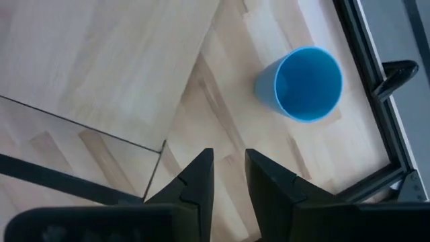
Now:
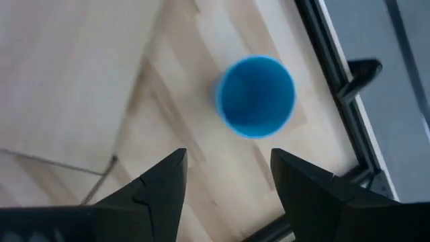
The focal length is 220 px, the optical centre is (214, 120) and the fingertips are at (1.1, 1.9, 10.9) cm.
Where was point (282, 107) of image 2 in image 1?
[329, 96]
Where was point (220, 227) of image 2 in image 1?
[250, 211]
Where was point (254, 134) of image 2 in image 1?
[304, 117]
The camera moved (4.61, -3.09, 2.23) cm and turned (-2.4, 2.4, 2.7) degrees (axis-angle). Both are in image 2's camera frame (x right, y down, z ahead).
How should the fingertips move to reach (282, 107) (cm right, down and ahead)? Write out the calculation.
In image 1: (329, 96)
Lens distortion: small
Without the rotation = (329, 96) rotated by (2.4, -2.4, -2.7) degrees = (317, 82)
Shift in x = 317 − 282 = 35 px
Pixels from centre = 317 − 214 = 103 px
Depth = (focal length × move right − pixels from centre × move ahead) / shift = (220 × 4.61 − 103 × 2.23) / 35 = (1014.2 − 229.69) / 35 = 784.51 / 35 = 22.4 cm
Right of the camera = (x − centre x) × depth / focal length = (282 − 214) × 22.4 / 220 = 6.9 cm
Down from the camera = (y − centre y) × depth / focal length = (107 − 120) × 22.4 / 220 = -1.3 cm
From the fingertips = (right, down, depth) − fingertips = (6.9, -1.3, 22.4) − (1.1, 1.9, 10.9) = (5.8, -3.2, 11.5) cm
If I closed now, would that point be between the fingertips? no
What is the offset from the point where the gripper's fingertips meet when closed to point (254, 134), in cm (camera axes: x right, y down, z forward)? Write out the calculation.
In image 1: (304, 117)
Lens distortion: small
Without the rotation = (304, 117) rotated by (2.4, -2.4, -2.7) degrees = (293, 104)
Shift in x = 293 − 254 = 39 px
Pixels from centre = 293 − 214 = 79 px
Depth = (focal length × move right − pixels from centre × move ahead) / shift = (220 × 4.61 − 79 × 2.23) / 39 = (1014.2 − 176.17) / 39 = 838.03 / 39 = 21.5 cm
Right of the camera = (x − centre x) × depth / focal length = (254 − 214) × 21.5 / 220 = 3.9 cm
Down from the camera = (y − centre y) × depth / focal length = (134 − 120) × 21.5 / 220 = 1.4 cm
From the fingertips = (right, down, depth) − fingertips = (3.9, 1.4, 21.5) − (1.1, 1.9, 10.9) = (2.8, -0.5, 10.6) cm
If I closed now, would that point be between the fingertips? no
